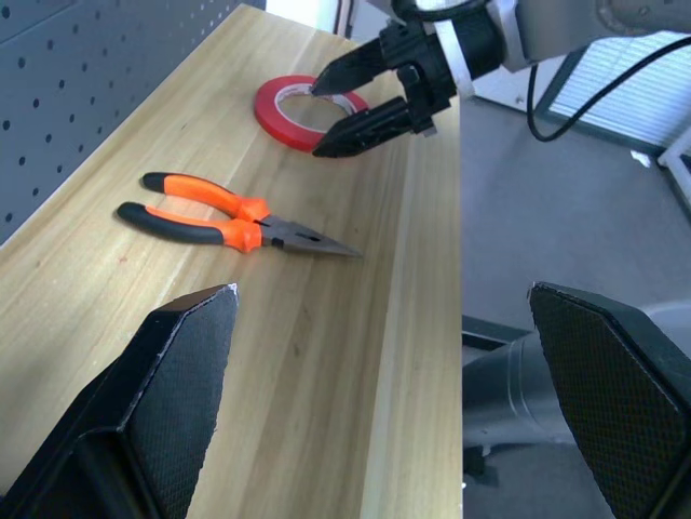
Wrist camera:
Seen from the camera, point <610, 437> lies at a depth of 7 cm.
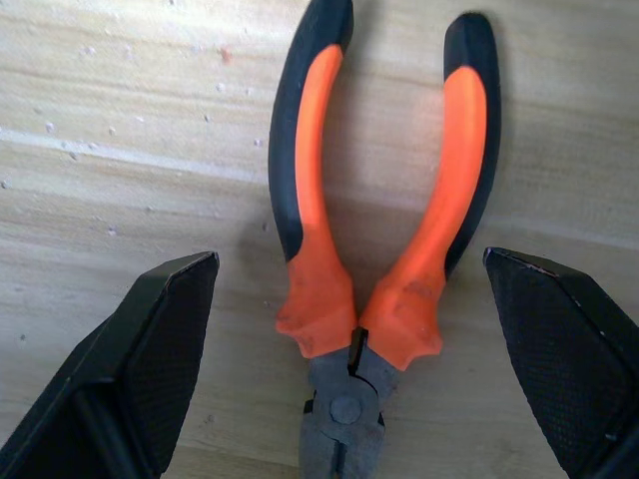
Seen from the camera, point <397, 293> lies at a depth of 10 cm.
